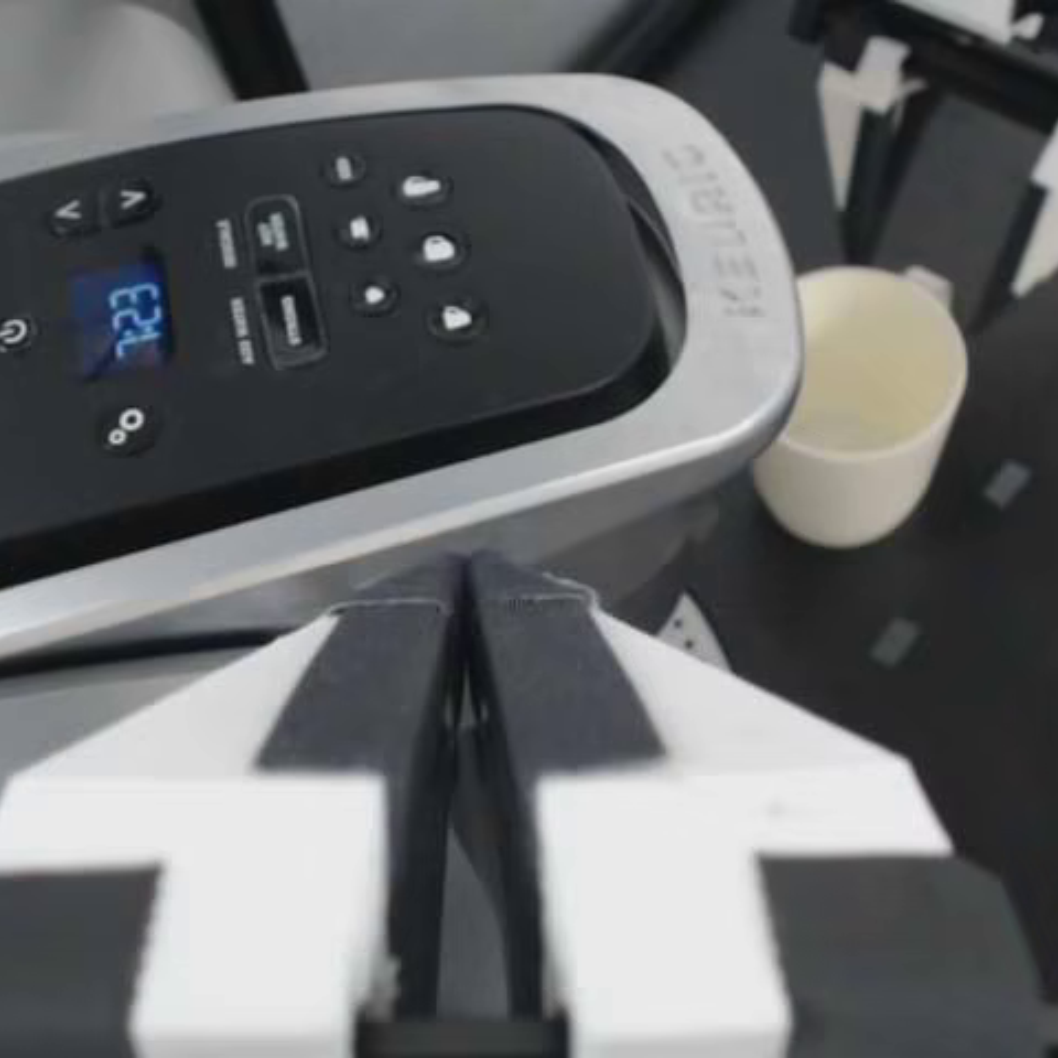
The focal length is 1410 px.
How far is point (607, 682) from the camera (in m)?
0.09
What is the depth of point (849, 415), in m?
0.53
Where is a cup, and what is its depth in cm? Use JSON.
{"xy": [856, 457], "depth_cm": 46.1}
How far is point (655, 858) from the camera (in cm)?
6.2
